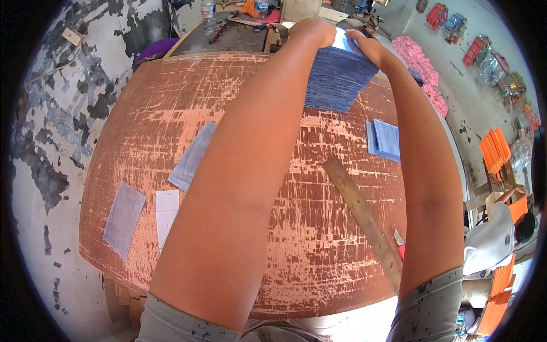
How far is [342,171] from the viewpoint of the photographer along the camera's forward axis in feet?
1.269

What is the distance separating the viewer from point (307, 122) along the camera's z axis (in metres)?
0.426

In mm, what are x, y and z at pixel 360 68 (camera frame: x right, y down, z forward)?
(180, -220, 306)

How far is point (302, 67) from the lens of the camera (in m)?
0.180

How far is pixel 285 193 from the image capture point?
1.163 ft

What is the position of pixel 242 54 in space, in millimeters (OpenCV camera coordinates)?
(-129, -415, 522)

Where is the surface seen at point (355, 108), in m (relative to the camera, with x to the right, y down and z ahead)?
(0.233, -0.185, 0.472)

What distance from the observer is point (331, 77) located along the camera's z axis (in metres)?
0.347

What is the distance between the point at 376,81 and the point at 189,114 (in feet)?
2.206

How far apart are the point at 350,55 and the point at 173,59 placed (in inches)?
24.65

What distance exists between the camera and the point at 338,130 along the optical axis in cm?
43.1

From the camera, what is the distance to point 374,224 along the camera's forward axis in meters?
0.347

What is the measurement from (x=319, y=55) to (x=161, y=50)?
95.4 centimetres

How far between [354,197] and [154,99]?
0.617 metres

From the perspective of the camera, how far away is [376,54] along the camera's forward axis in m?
0.251

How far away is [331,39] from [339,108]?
222 mm

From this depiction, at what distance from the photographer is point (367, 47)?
25.5cm

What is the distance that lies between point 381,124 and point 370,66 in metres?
0.197
